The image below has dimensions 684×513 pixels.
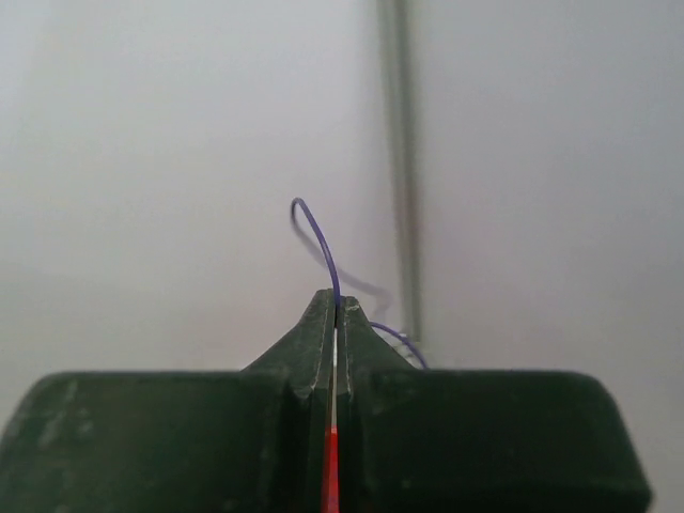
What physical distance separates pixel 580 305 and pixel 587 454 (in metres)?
0.331

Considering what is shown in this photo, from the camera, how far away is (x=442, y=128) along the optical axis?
17.81 inches

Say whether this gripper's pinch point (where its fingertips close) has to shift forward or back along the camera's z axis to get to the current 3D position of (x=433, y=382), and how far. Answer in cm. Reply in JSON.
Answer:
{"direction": "back", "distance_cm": 11.5}

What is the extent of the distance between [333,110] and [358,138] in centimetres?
5.1

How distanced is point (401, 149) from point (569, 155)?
284 millimetres

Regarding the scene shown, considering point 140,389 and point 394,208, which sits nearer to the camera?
point 140,389

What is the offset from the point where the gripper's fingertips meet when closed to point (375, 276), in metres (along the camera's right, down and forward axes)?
(0.056, 0.016, 0.548)

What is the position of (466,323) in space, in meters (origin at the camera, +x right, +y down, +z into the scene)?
(0.162, 0.089, 0.550)

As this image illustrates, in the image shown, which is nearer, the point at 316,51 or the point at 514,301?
the point at 514,301

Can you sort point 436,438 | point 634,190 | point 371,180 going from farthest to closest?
point 371,180 > point 634,190 > point 436,438

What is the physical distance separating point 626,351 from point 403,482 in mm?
320

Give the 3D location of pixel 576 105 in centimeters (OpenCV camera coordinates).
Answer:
(14.8, -9.6, 26.4)

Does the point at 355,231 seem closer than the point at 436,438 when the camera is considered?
No

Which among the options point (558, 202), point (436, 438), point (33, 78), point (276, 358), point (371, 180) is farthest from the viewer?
point (371, 180)

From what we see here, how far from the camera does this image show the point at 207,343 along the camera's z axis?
678mm

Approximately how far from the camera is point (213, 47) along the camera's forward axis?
43.5 cm

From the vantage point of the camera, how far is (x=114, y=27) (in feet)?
1.324

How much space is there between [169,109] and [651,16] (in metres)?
0.430

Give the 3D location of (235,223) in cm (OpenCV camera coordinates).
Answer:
(-14.6, -4.3, 56.4)

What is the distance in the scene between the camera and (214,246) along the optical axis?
0.576m

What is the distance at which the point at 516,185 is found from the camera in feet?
1.153

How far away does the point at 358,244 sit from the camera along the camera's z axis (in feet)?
2.116

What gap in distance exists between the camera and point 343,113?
51.5 cm

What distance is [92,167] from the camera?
0.470m

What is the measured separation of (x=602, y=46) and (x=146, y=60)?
1.332 ft

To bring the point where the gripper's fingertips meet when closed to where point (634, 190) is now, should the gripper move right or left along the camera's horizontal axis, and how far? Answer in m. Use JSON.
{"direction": "right", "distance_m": 0.172}

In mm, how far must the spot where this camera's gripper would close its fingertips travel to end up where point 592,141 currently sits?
213
